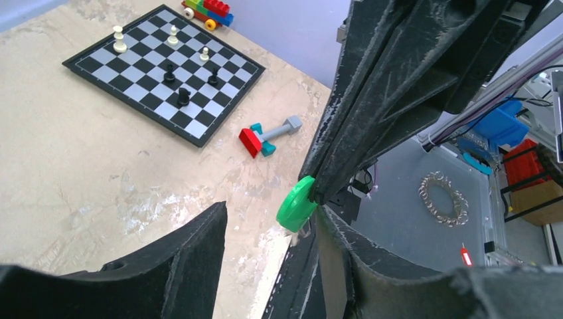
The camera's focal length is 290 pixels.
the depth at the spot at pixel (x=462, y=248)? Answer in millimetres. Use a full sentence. From where the picture was taken, the spot at pixel (x=462, y=248) is about 730 mm away.
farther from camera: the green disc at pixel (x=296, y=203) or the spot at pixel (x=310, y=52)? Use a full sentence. Comparing how far the green disc at pixel (x=296, y=203) and the spot at pixel (x=310, y=52) are from the camera, the farther is the spot at pixel (x=310, y=52).
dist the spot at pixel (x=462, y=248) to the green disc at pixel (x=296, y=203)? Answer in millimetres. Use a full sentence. The green disc at pixel (x=296, y=203) lies at a distance from the spot at pixel (x=462, y=248) of about 794 mm.
